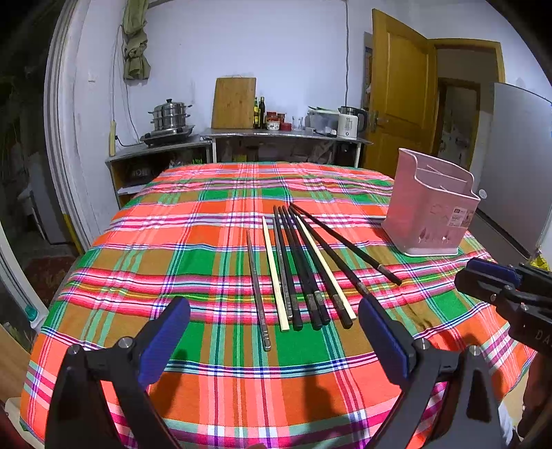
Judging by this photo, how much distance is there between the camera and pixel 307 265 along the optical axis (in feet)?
0.808

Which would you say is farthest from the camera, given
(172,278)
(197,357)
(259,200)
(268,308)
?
(259,200)

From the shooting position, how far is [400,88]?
116.6cm

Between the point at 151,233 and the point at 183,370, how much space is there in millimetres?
215

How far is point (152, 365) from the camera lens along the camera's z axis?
6.2 cm

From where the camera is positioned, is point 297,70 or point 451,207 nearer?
point 451,207

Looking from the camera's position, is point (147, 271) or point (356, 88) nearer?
point (147, 271)

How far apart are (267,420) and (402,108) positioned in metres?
1.978

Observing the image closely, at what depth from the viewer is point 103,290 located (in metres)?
0.186

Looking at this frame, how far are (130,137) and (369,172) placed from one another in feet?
5.424

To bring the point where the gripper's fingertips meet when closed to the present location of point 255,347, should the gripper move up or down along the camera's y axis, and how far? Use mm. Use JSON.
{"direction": "down", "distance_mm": 58}

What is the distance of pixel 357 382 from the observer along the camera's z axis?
132mm

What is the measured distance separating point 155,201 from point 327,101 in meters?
1.719

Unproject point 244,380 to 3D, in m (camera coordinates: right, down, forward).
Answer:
(-0.022, 0.109, 0.136)

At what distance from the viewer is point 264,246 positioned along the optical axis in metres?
0.277

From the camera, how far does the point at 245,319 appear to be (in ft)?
0.609

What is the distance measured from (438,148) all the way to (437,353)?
151.34 inches

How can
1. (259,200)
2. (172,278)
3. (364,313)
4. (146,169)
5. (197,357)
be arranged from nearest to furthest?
(364,313)
(197,357)
(172,278)
(259,200)
(146,169)

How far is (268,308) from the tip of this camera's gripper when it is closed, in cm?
7.5

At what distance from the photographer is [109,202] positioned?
43.19 inches

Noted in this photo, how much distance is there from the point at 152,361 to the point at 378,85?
183.1 centimetres

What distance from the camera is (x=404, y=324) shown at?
6.88 inches

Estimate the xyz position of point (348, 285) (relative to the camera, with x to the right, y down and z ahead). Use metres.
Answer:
(0.085, 0.054, 0.224)

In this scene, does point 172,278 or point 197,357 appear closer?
point 197,357

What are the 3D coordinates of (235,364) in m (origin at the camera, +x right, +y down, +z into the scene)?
(-0.030, 0.102, 0.147)

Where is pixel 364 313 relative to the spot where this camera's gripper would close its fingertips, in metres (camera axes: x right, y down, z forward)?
(0.049, 0.006, -0.029)

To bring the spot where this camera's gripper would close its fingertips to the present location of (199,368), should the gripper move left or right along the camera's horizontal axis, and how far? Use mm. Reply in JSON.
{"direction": "left", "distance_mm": 58}
